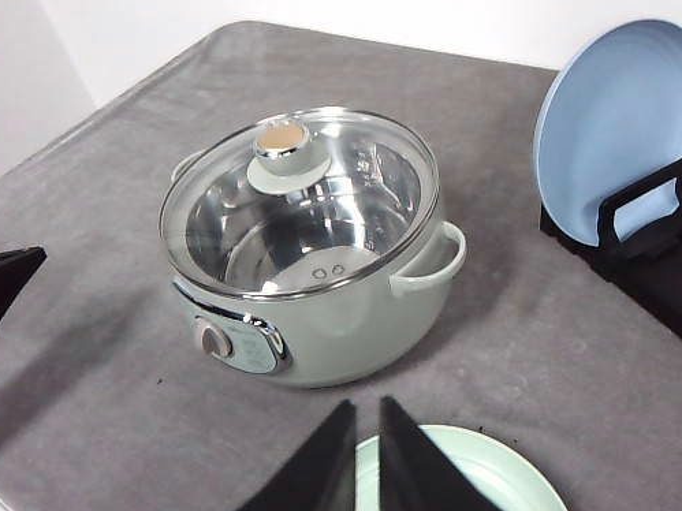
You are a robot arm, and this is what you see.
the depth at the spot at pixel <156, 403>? Approximately 22.5 inches.
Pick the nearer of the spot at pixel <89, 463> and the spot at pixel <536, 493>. The spot at pixel <536, 493> is closest.
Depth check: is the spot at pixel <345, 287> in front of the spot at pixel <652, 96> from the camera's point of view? Yes
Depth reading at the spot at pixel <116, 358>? Somewhere near 24.4 inches.
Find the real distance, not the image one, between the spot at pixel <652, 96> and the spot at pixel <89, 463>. I'd say 23.6 inches.
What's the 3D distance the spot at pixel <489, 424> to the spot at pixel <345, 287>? The distance is about 6.6 inches.
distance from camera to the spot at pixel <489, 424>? Roughly 19.4 inches.
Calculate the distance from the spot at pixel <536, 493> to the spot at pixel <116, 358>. ~16.2 inches
